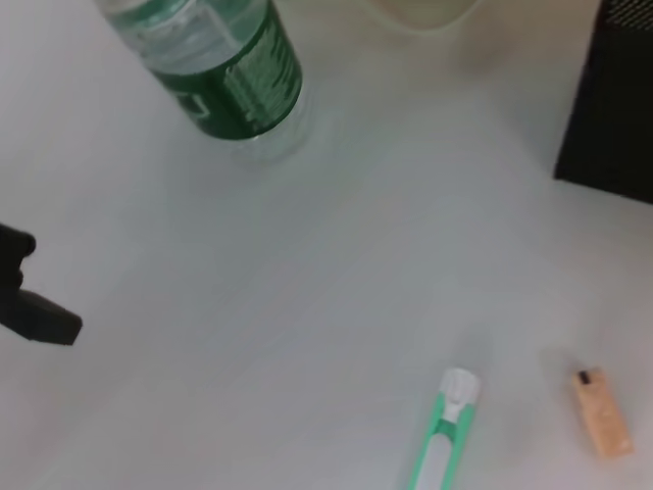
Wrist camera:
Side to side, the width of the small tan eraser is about thirteen millimetres.
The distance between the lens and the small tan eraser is two hundred twenty-five millimetres.
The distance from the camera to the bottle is two hundred forty-three millimetres.
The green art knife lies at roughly two hundred forty millimetres from the camera.
